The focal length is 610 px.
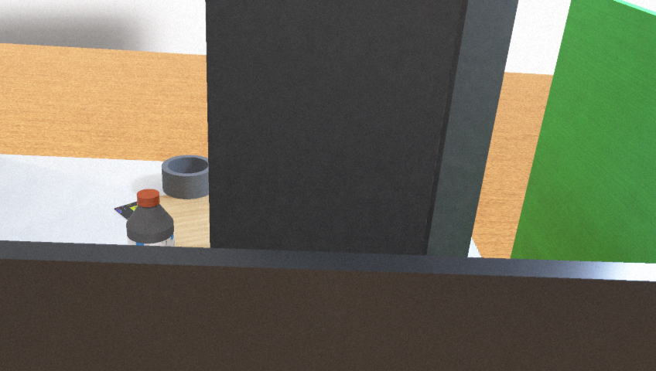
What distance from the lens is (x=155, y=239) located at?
0.83 meters

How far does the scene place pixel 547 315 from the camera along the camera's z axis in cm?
38.7

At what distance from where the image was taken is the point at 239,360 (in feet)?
1.29

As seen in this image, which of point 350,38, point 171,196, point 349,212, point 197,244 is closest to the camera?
point 350,38

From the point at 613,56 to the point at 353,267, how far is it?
0.84m

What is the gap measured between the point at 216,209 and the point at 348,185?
222mm

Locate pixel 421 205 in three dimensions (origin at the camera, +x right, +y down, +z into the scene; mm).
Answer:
(97, 21, 637)

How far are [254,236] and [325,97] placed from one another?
0.758 ft

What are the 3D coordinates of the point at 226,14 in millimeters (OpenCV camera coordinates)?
(-116, -195, 694)

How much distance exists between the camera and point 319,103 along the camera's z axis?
0.67 metres

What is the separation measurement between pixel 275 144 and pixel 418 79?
0.675ft

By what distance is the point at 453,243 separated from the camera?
0.74 m

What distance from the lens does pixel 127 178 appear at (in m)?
1.20

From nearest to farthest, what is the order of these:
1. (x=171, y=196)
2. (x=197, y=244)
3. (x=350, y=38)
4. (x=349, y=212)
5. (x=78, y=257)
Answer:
(x=78, y=257) → (x=350, y=38) → (x=349, y=212) → (x=197, y=244) → (x=171, y=196)

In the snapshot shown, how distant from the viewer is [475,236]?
2.78m

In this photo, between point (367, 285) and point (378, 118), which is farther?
point (378, 118)

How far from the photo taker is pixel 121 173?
121.7 centimetres

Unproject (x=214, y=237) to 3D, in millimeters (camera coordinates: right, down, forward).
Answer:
(-156, 72, 838)

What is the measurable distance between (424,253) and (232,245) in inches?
11.24

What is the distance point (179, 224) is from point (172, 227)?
8.09 inches

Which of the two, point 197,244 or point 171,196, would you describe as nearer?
point 197,244

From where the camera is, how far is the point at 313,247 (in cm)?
74.2
